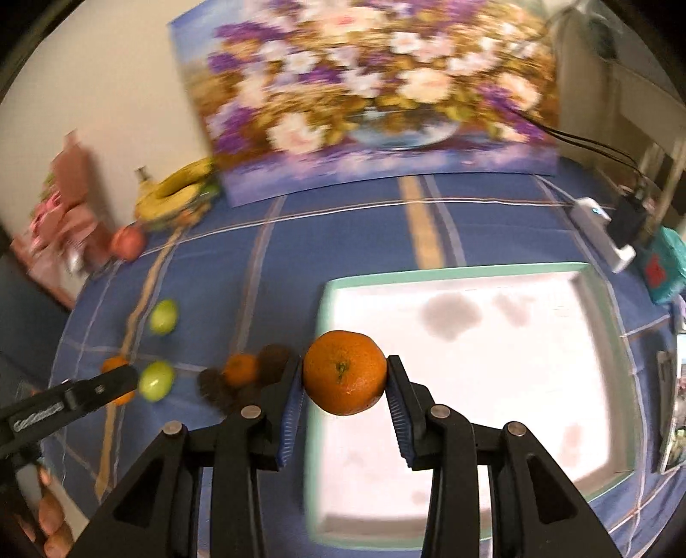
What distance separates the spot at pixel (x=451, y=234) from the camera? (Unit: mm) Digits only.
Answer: 280
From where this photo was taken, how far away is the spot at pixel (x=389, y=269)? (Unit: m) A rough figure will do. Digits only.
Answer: 0.27
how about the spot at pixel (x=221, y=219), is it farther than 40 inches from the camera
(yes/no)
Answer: No.
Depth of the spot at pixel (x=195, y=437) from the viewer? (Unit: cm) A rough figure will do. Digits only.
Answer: 6
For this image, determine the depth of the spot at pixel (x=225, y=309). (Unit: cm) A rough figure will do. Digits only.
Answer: 30
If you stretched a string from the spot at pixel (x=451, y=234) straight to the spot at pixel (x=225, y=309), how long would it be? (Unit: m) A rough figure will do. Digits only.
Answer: 0.28
